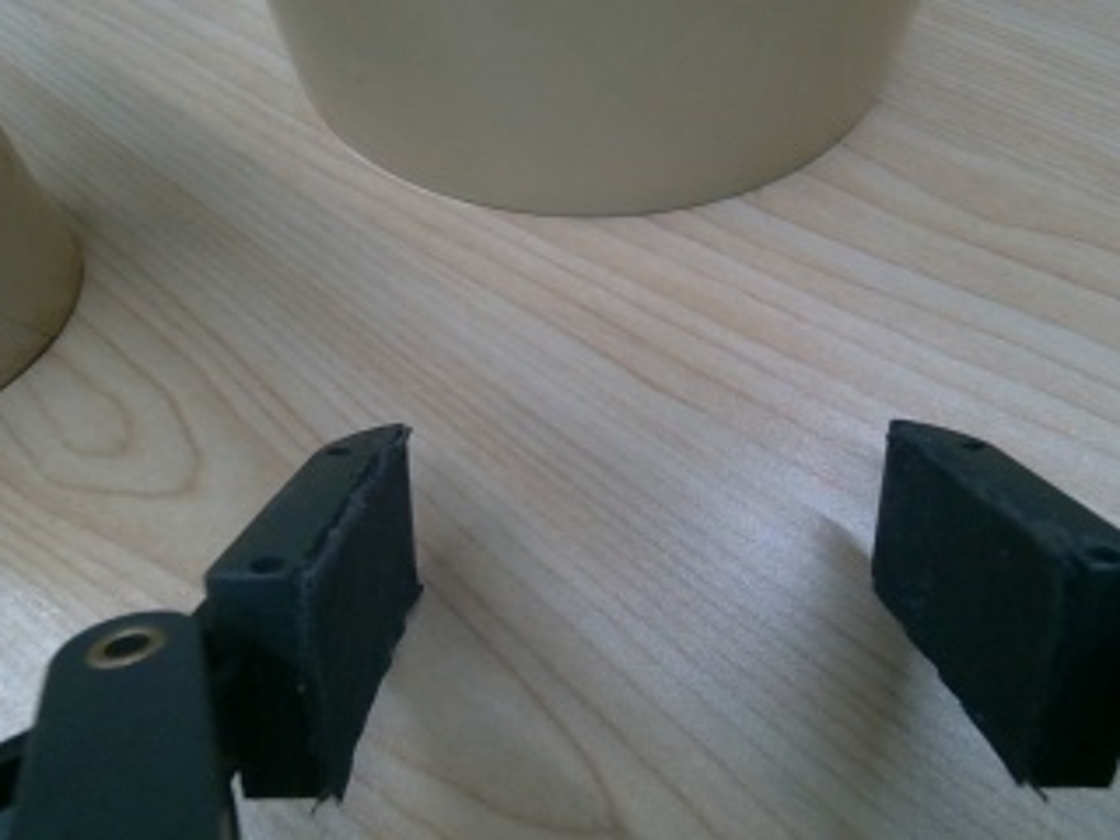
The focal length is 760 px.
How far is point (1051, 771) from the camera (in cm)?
6.1
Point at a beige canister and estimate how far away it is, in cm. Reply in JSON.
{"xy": [544, 106], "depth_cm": 12.0}
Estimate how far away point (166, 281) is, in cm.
13.3
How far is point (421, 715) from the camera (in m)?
0.097
